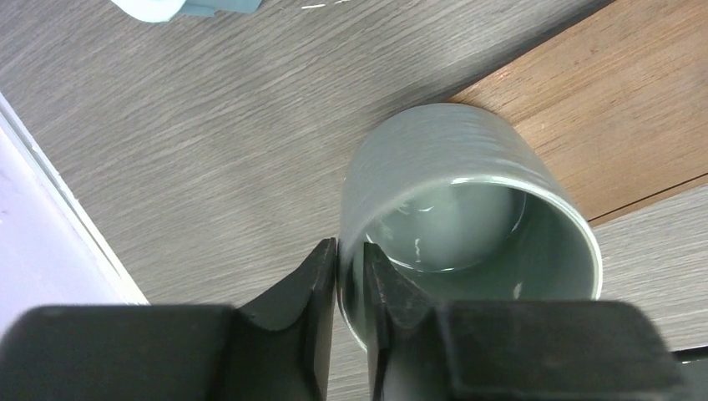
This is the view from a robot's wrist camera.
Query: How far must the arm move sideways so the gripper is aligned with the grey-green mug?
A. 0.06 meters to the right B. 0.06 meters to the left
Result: A.
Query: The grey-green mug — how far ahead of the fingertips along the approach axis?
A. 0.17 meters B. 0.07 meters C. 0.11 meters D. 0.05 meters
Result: D.
